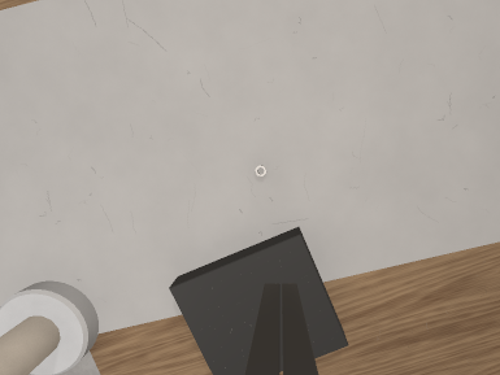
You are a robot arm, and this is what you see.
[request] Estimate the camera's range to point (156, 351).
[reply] 32.1 cm
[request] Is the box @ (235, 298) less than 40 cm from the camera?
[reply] yes
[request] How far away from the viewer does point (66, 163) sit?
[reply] 30.0 cm
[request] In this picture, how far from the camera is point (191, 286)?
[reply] 27.9 cm
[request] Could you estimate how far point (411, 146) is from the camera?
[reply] 26.5 cm
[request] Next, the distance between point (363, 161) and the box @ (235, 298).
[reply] 17.5 cm
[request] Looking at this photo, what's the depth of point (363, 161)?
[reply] 27.1 cm
